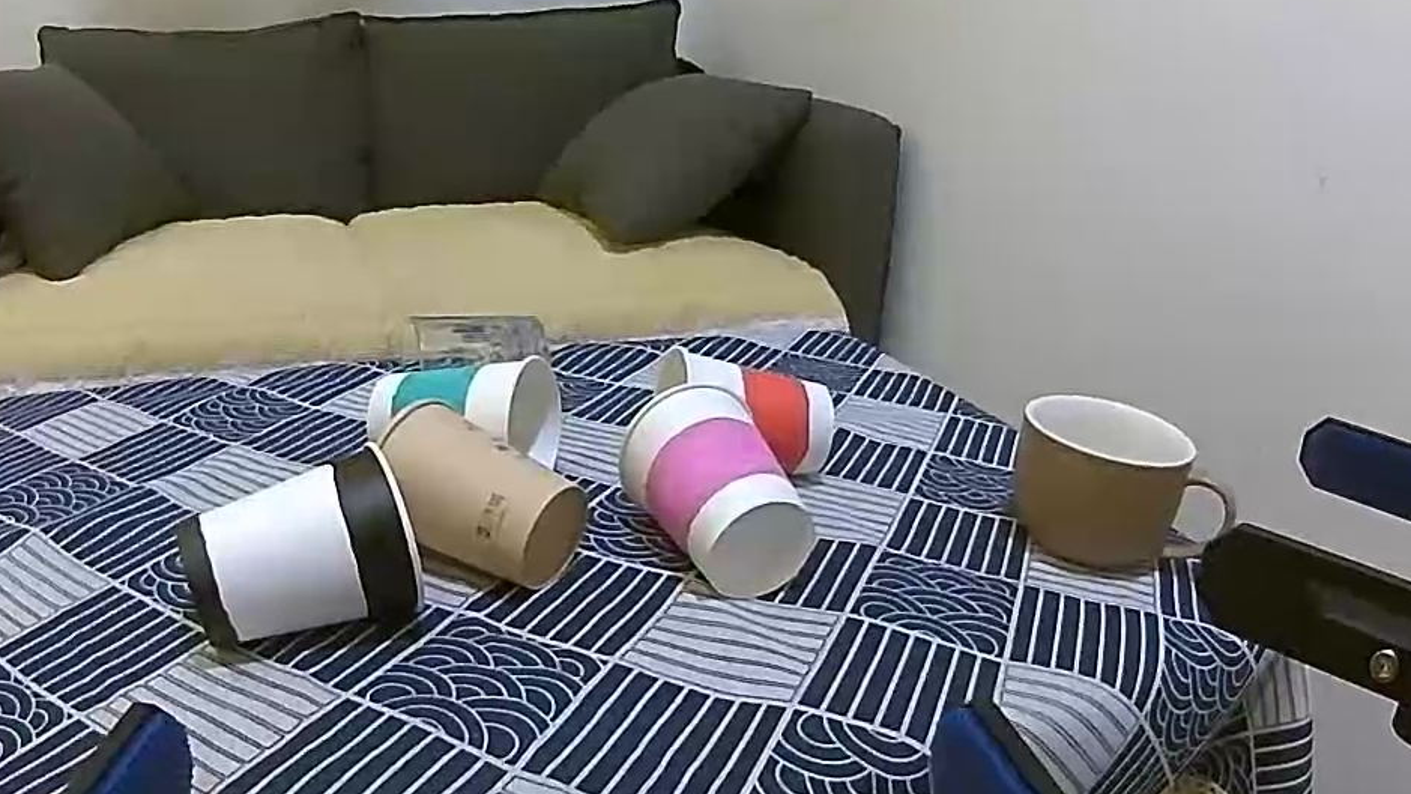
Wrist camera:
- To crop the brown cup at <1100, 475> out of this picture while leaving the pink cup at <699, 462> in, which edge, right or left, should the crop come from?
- right
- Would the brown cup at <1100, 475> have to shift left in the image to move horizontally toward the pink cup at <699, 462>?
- yes
